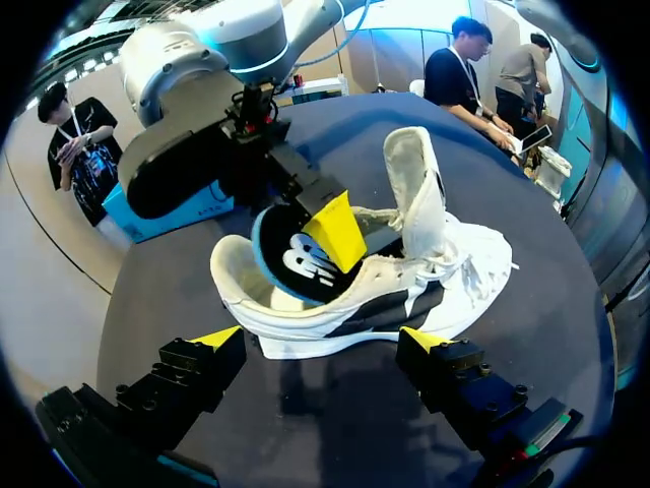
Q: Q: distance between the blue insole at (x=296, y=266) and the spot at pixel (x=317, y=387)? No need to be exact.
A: 13 centimetres.
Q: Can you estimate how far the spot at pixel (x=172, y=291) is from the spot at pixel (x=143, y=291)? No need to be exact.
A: 9 centimetres.
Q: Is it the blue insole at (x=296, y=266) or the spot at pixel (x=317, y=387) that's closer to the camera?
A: The blue insole at (x=296, y=266).
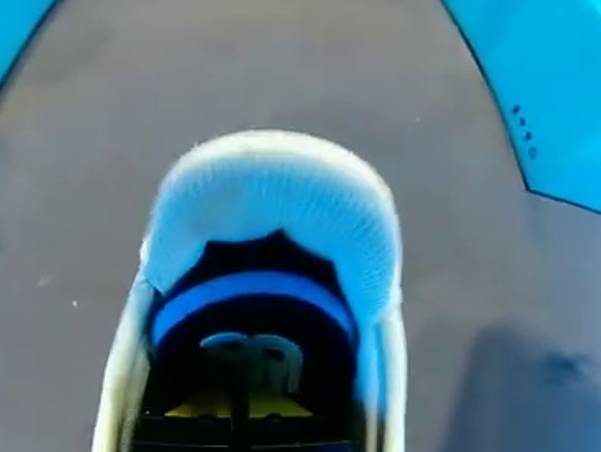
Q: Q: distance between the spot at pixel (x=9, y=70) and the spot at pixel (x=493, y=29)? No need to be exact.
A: 41 centimetres.
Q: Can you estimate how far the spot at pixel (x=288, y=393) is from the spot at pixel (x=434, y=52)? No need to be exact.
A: 30 centimetres.
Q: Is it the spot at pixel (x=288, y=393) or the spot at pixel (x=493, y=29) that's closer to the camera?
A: The spot at pixel (x=288, y=393).
